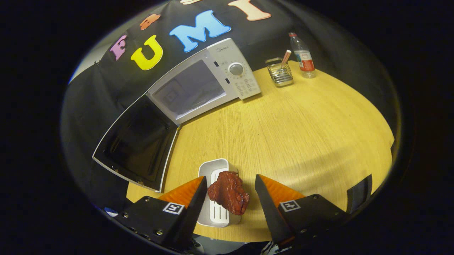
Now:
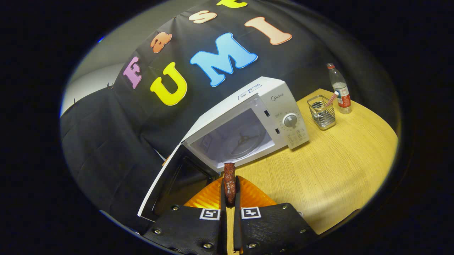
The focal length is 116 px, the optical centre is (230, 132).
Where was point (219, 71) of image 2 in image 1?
[193, 40]
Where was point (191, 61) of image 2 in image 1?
[170, 33]
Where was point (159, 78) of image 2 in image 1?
[139, 48]
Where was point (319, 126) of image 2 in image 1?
[275, 83]
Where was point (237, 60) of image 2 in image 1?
[211, 30]
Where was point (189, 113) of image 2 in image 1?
hidden
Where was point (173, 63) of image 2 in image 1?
[154, 35]
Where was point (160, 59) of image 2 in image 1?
[144, 34]
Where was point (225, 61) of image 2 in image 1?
[200, 32]
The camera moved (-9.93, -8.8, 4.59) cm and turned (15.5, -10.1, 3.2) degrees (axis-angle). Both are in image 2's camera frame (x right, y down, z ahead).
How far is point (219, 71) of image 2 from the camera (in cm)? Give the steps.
Match in image 1: (193, 40)
Lens distortion: too large to triangulate
Depth ≈ 61.1 cm
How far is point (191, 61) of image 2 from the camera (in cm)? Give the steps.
Match in image 1: (170, 33)
Lens distortion: too large to triangulate
Depth ≈ 59.4 cm
